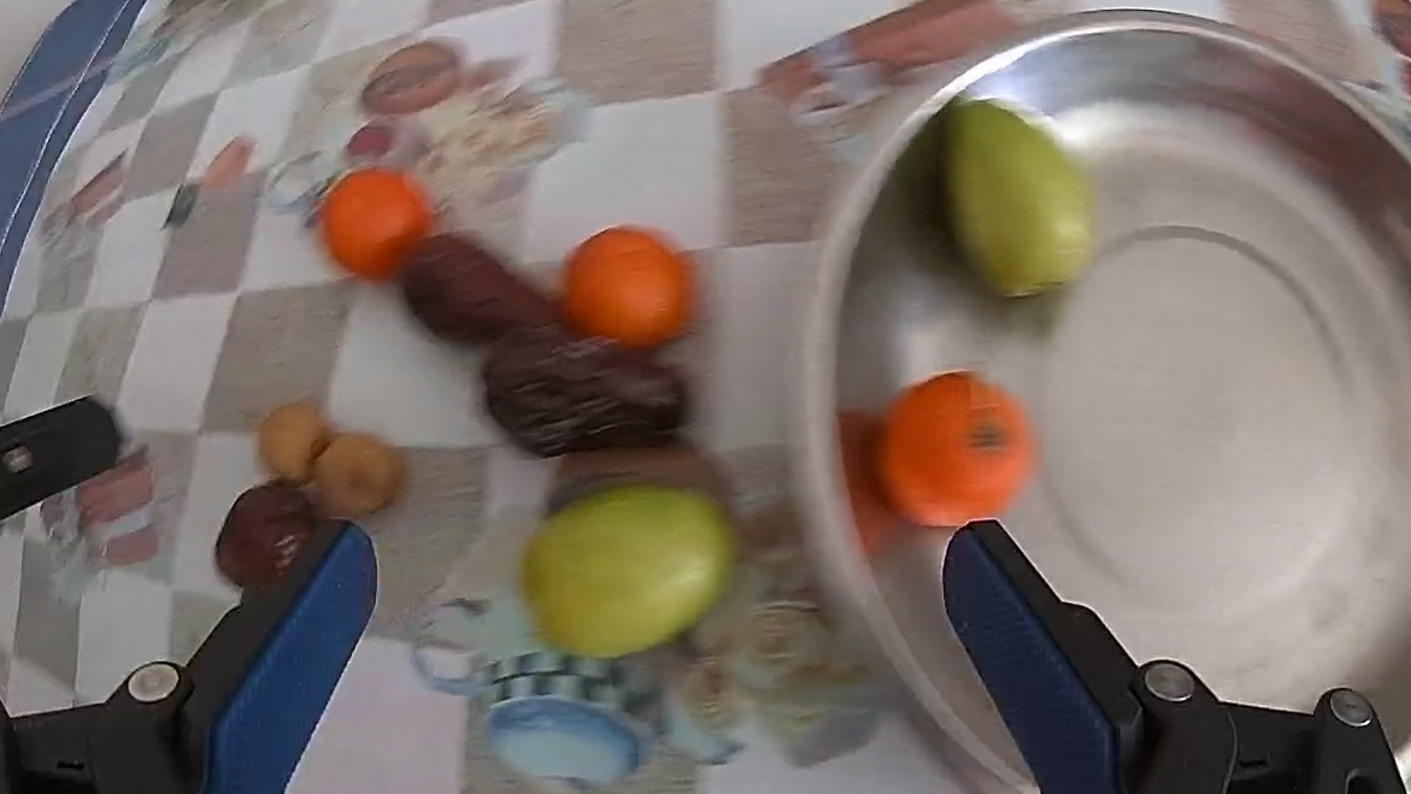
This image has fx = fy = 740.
Moving the metal bowl at pixel (1270, 395) which way, left or right, would make it more off-centre in the picture?
Right.
Suppose the gripper picks items starting from the bottom of the frame and working up. Which of the green fruit at pixel (621, 569) or the small orange at pixel (628, 286) does it pick first?
The green fruit.
Would moving the tangerine at pixel (372, 216) rightward in the camera view bring it horizontally closer to the small orange at pixel (628, 286)?
Yes.
Turning the camera which way, right or left, would fail to move the metal bowl at pixel (1270, 395) toward the centre of the frame?
Left.
Suppose someone exchanges the positions of the small orange at pixel (628, 286) and the tangerine at pixel (372, 216); where would the tangerine at pixel (372, 216) sit relative to the small orange at pixel (628, 286) in the photo, right or left?
Right.
